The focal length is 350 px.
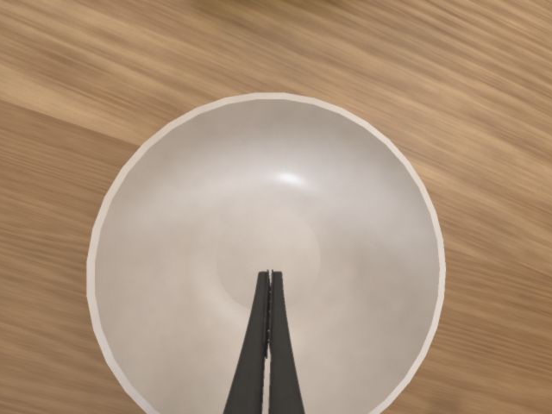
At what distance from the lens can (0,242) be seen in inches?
7.65

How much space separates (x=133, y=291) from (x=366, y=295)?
11.9 centimetres

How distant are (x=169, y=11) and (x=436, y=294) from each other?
219 mm

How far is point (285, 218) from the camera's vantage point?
20.6 centimetres

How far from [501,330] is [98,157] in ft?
0.882

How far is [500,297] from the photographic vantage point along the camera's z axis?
0.719 feet

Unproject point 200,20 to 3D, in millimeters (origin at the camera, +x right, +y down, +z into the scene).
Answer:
(-46, -115, 218)

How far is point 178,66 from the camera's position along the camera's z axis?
0.214 metres

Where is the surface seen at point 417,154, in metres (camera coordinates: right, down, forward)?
(0.093, -0.034, 0.224)

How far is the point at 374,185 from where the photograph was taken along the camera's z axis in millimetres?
182

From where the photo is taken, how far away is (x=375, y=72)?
227 millimetres

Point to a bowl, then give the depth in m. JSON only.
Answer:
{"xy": [251, 218], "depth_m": 0.204}

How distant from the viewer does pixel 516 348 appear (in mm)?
217

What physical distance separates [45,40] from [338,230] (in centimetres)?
20.2

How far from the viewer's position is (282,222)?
0.206 metres

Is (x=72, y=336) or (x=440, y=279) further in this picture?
(x=72, y=336)
